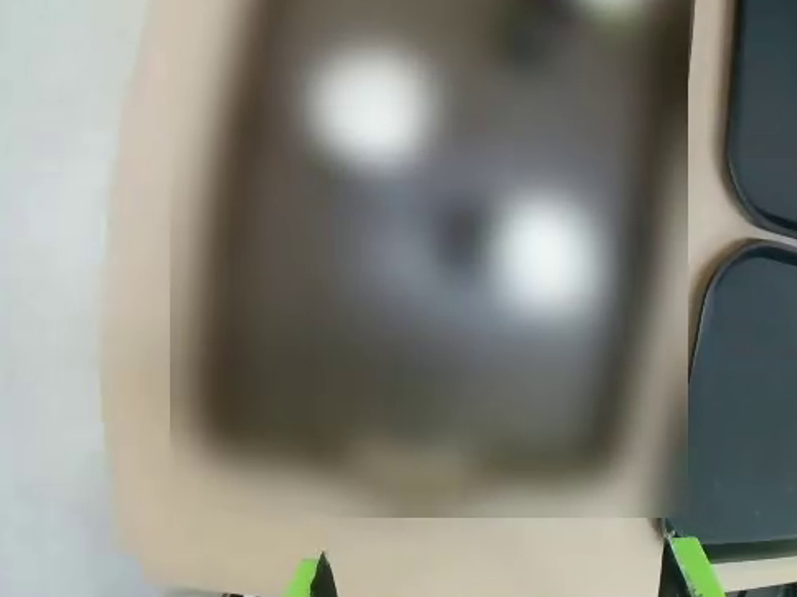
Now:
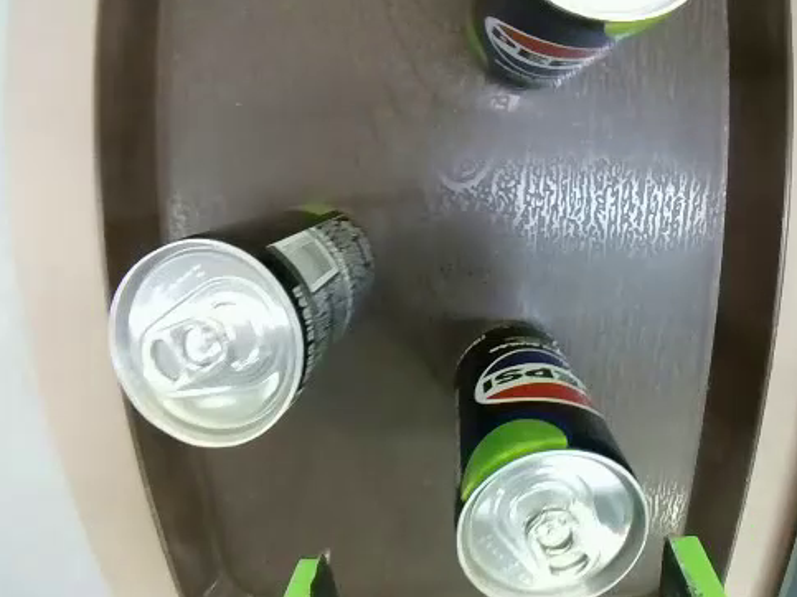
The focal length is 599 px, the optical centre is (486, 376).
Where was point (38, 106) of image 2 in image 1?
[180, 3]
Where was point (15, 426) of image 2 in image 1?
[66, 249]
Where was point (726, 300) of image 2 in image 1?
[632, 221]
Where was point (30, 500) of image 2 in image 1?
[52, 322]
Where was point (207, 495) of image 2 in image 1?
[234, 317]
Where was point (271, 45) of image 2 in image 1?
[368, 7]
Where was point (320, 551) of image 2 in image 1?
[316, 378]
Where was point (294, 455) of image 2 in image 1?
[317, 289]
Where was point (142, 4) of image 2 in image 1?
out of view
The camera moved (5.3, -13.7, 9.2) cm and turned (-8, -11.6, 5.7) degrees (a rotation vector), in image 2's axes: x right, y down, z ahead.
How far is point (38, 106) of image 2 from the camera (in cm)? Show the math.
Same point in image 1: (180, 3)
Lens distortion: too large to triangulate
Depth ≈ 21.1 cm
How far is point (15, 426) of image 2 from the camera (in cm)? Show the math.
Same point in image 1: (66, 249)
Lens distortion: too large to triangulate
Depth ≈ 27.1 cm
